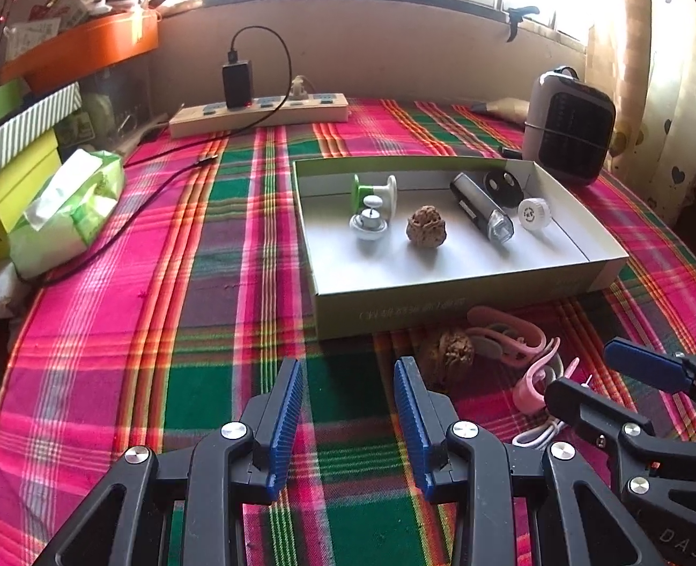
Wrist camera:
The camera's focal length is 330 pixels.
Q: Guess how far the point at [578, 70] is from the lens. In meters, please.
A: 0.486 m
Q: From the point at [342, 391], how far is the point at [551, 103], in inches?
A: 14.2 in
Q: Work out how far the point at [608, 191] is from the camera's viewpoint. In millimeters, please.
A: 350 mm
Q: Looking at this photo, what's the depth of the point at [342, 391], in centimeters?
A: 15.5 cm
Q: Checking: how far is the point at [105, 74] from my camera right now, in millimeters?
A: 304 mm
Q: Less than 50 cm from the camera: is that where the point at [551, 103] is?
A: yes
